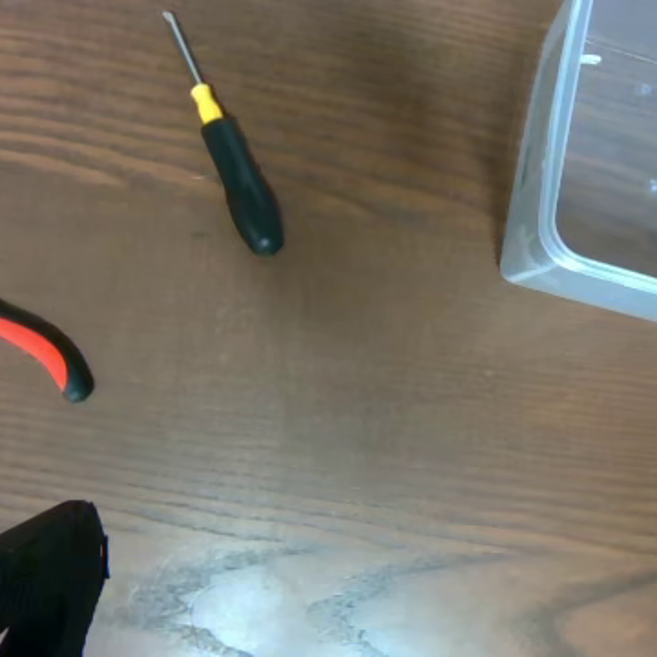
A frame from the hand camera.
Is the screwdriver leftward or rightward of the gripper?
Left
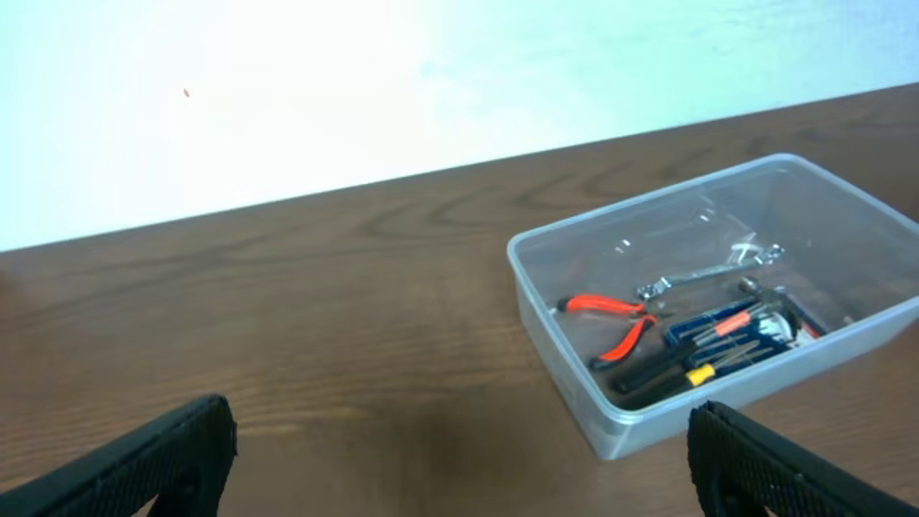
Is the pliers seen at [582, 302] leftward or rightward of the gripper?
Right
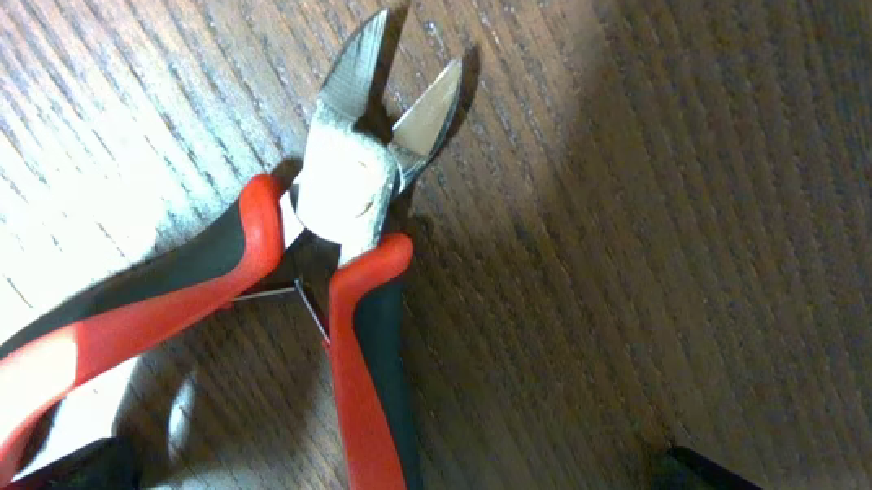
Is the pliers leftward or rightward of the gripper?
Left
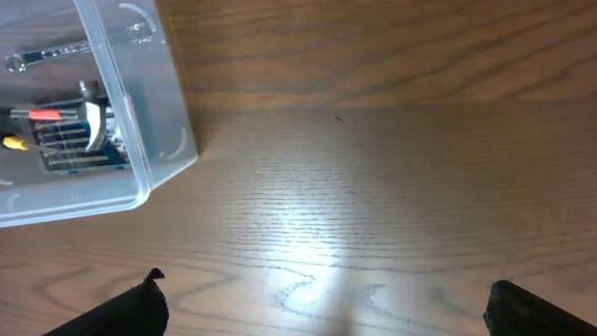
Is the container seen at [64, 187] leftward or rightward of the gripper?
Left
